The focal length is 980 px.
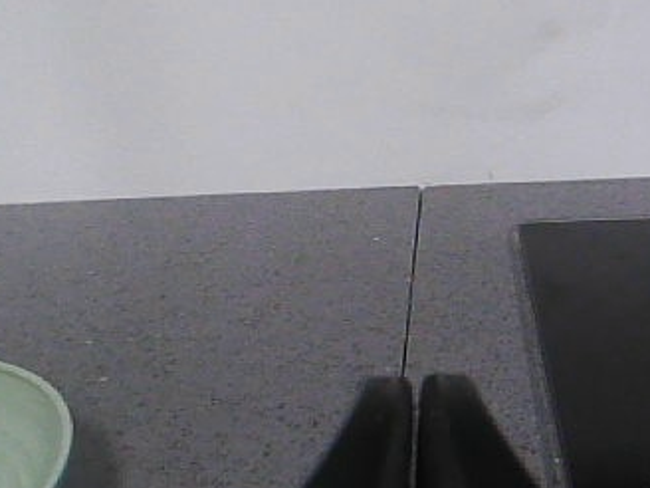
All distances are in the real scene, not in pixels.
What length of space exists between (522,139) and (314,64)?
150 millimetres

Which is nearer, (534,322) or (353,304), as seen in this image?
(534,322)

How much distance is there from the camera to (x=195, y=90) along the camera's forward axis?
67.5cm

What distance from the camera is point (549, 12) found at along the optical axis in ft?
2.061

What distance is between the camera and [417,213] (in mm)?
617

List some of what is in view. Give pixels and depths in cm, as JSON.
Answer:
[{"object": "speckled dark grey tabletop", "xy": [242, 296], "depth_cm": 51.8}, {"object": "round pale green plate", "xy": [4, 453], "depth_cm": 36.7}]

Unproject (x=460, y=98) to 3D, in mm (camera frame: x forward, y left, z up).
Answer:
(655, -92, 99)

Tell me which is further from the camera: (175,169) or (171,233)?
(175,169)

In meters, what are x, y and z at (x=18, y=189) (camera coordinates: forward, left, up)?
(0.718, 0.213, 0.039)

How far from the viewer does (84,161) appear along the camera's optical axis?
704 millimetres

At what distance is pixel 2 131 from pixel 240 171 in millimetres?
164

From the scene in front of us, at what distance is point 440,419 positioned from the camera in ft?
0.339

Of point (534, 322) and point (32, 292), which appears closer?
point (534, 322)

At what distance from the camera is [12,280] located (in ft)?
1.885

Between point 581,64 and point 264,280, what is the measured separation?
0.871ft

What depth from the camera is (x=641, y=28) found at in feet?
2.049

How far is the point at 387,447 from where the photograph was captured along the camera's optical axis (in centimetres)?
9.8

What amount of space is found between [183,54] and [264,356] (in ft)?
0.957
